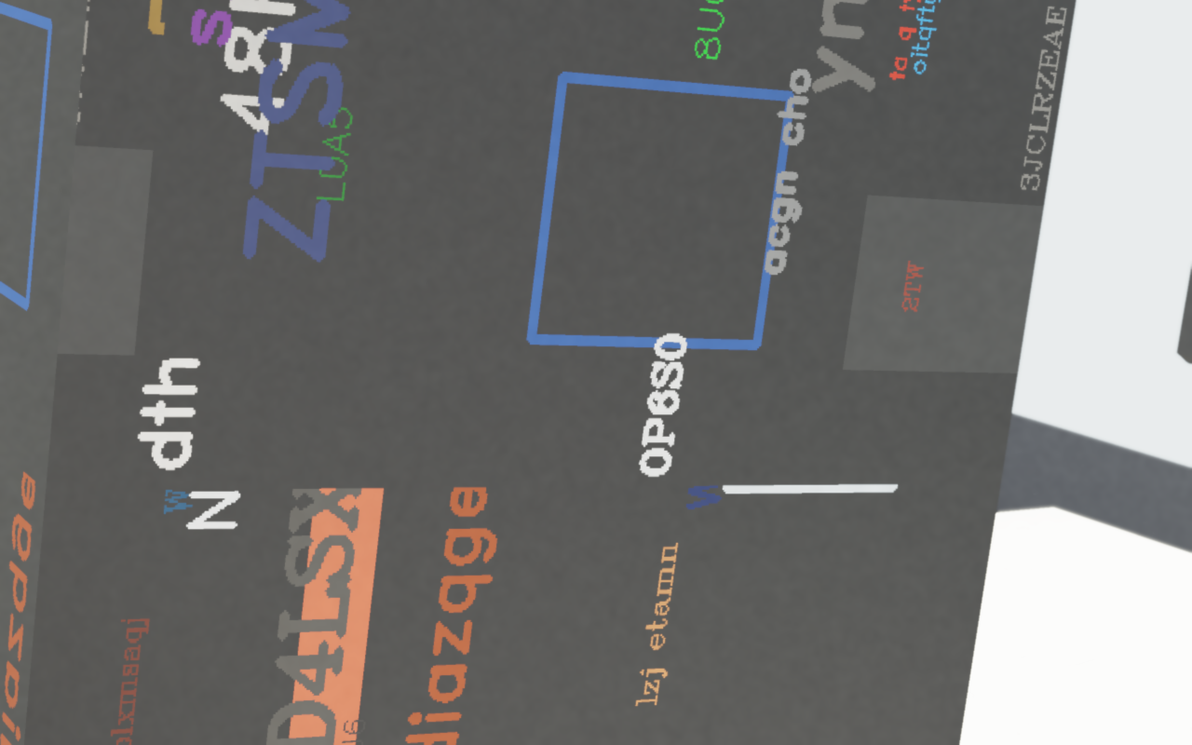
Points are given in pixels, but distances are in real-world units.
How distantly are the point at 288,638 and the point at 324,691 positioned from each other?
0.035ft

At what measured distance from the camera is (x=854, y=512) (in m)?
0.41

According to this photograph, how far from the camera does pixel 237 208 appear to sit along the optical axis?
34.5 cm

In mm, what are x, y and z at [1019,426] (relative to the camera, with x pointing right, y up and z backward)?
(963, -124, -5745)

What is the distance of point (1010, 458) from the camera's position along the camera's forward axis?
17.629 feet

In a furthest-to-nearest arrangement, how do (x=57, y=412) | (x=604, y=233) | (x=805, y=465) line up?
1. (x=805, y=465)
2. (x=604, y=233)
3. (x=57, y=412)

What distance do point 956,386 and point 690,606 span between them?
0.06 m

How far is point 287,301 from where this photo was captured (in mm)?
352

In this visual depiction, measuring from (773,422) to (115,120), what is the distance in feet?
0.39

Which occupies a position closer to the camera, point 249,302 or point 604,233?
point 249,302

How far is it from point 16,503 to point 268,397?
0.125 ft

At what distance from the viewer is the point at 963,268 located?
408mm

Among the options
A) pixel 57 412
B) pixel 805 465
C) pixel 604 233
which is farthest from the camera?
pixel 805 465

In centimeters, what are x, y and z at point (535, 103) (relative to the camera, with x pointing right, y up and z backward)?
(-0.9, 3.9, -36.4)

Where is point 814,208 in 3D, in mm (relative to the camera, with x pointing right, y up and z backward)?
(34, 25, -392)

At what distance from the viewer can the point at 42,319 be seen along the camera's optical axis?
13.52 inches

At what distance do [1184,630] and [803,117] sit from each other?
0.33 m

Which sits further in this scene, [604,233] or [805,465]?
[805,465]

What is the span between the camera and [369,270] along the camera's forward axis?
0.36 metres

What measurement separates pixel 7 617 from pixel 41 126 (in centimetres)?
6.9

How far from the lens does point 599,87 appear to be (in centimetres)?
36.8

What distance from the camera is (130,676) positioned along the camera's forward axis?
0.35 m
